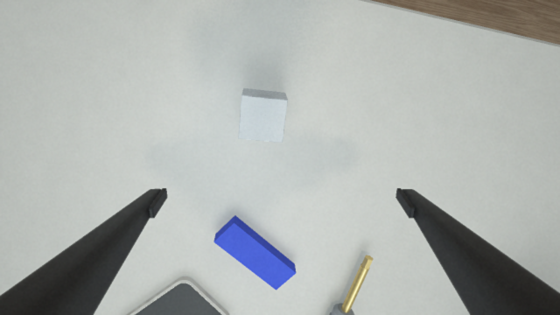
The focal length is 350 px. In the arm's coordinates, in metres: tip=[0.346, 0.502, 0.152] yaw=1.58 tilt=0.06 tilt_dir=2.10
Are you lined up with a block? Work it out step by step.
Block: at (262, 115)
Going straight down, the gripper lands at: (274, 136)
Offset right in the picture ≈ -0.008 m
Offset up in the picture ≈ 0.015 m
Picture right, in the arm's axes = (cos(yaw), sin(yaw)) = (cos(1.58), sin(1.58)) = (-0.009, 1.000)
Picture up, in the arm's axes = (-sin(yaw), cos(yaw)) = (-1.000, -0.009)
Move = offset right × picture right + offset up × picture up = -0.008 × (-0.009, 1.000) + 0.015 × (-1.000, -0.009) = (-0.015, -0.008) m
Target = tip + move = (0.346, 0.502) + (-0.015, -0.008) = (0.331, 0.494) m
Length of the move = √((-0.015)² + (-0.008)²) = 0.017 m
Lined up (within 0.02 m)? 0.017 < 0.02, so yes
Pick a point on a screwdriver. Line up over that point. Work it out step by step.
Screwdriver: at (353, 290)
Going straight down, the gripper lands at: (274, 136)
Offset right in the picture ≈ 0.074 m
Offset up in the picture ≈ -0.154 m
Picture right, in the arm's axes = (cos(yaw), sin(yaw)) = (cos(1.58), sin(1.58)) = (-0.009, 1.000)
Picture up, in the arm's axes = (-sin(yaw), cos(yaw)) = (-1.000, -0.009)
Move = offset right × picture right + offset up × picture up = 0.074 × (-0.009, 1.000) + (-0.154) × (-1.000, -0.009) = (0.153, 0.075) m
Target = tip + move = (0.346, 0.502) + (0.153, 0.075) = (0.499, 0.577) m
Length of the move = √(0.153² + 0.075²) = 0.170 m
Lined up already (within 0.02 m)? 0.170 ≥ 0.02, so no
